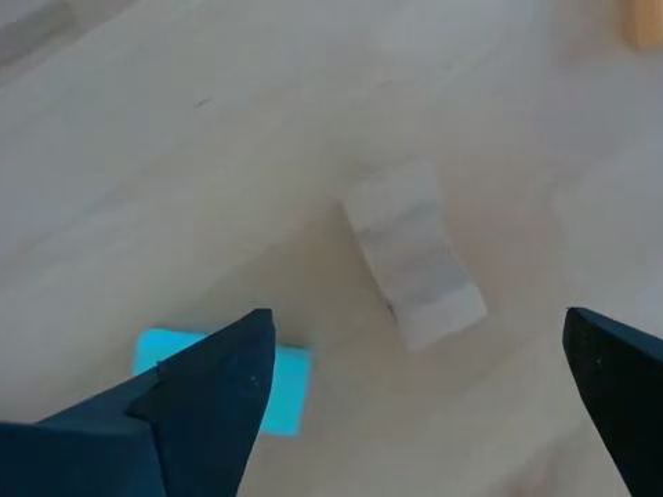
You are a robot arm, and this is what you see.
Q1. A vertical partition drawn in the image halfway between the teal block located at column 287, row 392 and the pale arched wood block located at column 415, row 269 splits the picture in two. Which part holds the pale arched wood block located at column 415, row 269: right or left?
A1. right

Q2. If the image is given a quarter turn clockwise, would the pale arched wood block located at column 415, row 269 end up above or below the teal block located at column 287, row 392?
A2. below

